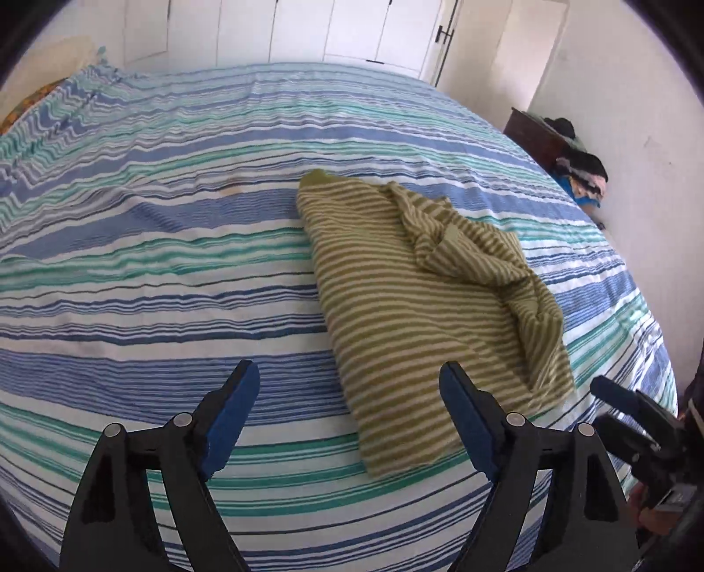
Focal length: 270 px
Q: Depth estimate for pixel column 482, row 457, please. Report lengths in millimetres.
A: Depth: 64 mm.
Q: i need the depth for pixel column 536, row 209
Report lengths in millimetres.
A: It's about 410 mm away.
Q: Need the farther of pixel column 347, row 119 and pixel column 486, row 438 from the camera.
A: Pixel column 347, row 119 is further.
